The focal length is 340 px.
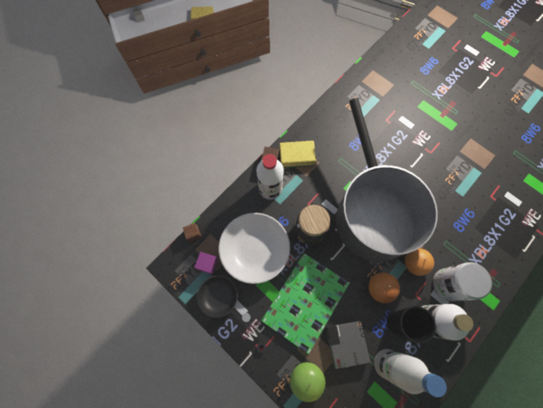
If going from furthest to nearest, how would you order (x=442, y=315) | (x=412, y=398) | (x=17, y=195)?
(x=17, y=195) → (x=412, y=398) → (x=442, y=315)

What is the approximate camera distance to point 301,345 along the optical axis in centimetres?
73.3

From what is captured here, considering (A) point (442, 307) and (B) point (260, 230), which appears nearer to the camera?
(A) point (442, 307)

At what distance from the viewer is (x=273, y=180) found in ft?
2.423

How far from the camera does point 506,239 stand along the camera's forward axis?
815mm

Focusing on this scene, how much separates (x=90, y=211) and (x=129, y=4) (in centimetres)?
98.2

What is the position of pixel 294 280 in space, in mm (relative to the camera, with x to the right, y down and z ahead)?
(53, 176, 776)

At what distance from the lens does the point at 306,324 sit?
74.6 centimetres

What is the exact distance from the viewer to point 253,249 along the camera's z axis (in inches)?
31.83

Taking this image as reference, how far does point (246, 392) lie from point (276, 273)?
0.944 metres

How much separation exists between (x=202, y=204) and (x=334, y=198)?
0.981 m

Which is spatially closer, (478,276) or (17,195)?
(478,276)

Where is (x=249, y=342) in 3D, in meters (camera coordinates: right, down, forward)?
(-0.049, 0.308, 0.748)

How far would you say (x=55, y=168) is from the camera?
175.8 cm

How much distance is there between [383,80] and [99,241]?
56.84 inches

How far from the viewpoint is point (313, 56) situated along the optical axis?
1964 mm

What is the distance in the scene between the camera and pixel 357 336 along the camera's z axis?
2.381ft
